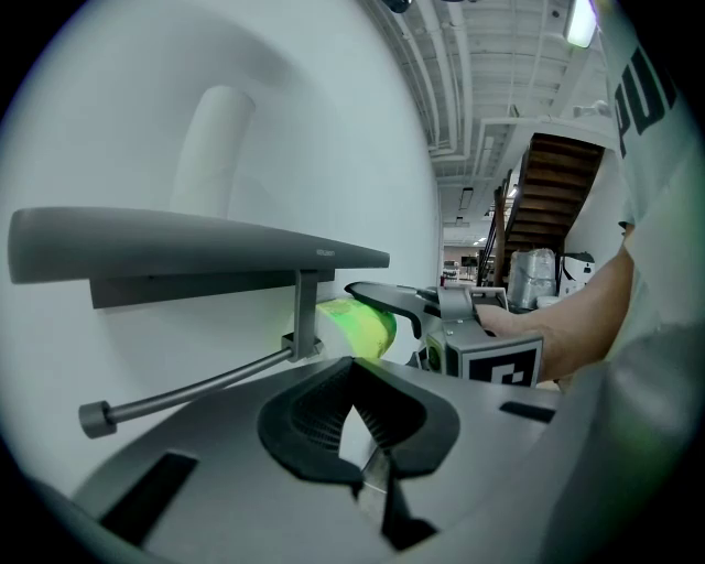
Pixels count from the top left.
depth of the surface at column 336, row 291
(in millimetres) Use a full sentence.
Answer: The distance from the camera to the surface at column 336, row 291 comes out to 286 millimeters.
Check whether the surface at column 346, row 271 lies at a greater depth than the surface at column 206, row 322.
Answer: yes
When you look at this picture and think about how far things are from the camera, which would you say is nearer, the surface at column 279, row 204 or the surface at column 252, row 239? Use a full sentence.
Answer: Of the surface at column 279, row 204 and the surface at column 252, row 239, the camera is closer to the surface at column 252, row 239.
